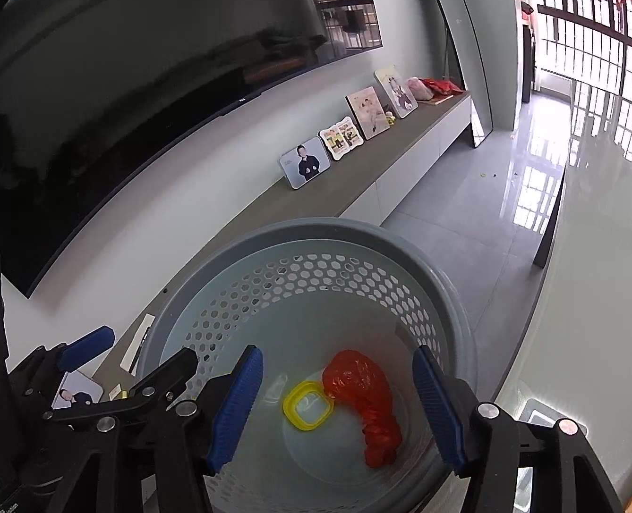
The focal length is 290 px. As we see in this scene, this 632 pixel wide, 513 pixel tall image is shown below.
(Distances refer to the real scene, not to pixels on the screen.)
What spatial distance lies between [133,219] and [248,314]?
1.824 feet

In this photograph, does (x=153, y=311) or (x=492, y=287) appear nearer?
(x=153, y=311)

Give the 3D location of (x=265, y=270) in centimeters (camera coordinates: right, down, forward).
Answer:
(-5.1, 1.3, 28.9)

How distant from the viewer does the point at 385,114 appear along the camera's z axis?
1.063 m

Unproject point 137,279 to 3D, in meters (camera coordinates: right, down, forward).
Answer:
(-0.502, 0.051, 0.705)

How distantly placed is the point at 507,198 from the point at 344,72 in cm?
97.2

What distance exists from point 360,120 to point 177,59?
689mm

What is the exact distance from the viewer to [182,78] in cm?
53.4

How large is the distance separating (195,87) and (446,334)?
715mm

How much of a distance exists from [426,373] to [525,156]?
77.38 inches

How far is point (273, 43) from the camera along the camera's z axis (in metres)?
0.651

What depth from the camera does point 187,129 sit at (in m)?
0.599

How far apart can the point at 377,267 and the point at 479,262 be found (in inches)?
37.78

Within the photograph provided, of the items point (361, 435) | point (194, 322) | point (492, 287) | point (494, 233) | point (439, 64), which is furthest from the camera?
point (439, 64)

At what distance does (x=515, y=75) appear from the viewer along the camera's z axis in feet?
4.356

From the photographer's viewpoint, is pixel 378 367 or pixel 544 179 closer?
pixel 378 367

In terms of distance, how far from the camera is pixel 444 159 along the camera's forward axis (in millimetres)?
1520

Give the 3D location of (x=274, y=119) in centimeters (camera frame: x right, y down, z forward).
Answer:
(-13.9, -44.5, 85.8)

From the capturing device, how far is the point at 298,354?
0.364 m

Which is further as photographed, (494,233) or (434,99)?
(434,99)

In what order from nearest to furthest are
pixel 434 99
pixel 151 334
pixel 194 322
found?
pixel 151 334 < pixel 194 322 < pixel 434 99

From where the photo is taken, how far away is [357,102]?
0.969 metres

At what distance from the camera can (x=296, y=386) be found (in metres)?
0.398
